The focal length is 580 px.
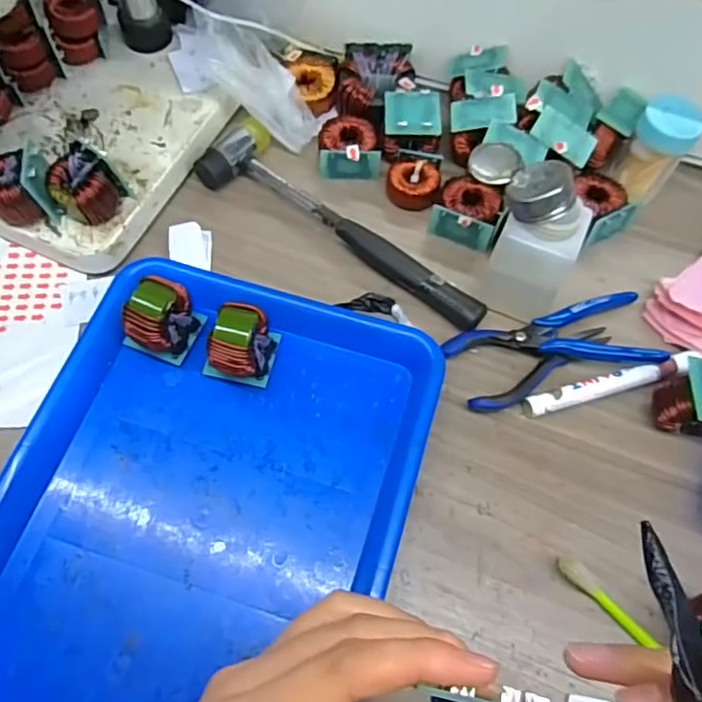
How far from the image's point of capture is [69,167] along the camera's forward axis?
16.95 inches

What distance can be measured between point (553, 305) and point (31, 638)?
1.390 feet

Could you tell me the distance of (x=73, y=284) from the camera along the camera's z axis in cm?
45.7

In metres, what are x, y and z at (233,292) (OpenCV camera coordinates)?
(-0.088, -0.041, 0.437)

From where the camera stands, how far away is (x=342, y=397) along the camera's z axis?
0.41 m

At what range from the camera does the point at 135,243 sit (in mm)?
472

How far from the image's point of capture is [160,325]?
394 millimetres

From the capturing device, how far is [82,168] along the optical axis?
1.409 feet

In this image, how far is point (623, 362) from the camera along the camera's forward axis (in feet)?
1.41

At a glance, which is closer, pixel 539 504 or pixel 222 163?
pixel 539 504

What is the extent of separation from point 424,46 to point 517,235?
0.25m

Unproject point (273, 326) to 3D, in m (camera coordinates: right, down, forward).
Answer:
(-0.058, -0.016, 0.432)

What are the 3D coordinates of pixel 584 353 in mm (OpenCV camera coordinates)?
(170, 5, 434)

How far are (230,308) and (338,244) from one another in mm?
126

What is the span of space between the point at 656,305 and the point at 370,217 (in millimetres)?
235

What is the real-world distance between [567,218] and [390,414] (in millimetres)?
171

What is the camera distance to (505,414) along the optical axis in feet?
1.38

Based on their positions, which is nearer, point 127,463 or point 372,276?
point 127,463

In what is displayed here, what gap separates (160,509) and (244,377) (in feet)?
0.35

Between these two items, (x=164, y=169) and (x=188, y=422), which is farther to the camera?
(x=164, y=169)

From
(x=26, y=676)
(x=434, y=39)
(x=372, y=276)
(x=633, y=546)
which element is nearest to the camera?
(x=26, y=676)

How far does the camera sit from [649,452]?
41.0cm

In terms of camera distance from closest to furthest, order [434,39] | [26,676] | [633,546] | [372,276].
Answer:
1. [26,676]
2. [633,546]
3. [372,276]
4. [434,39]
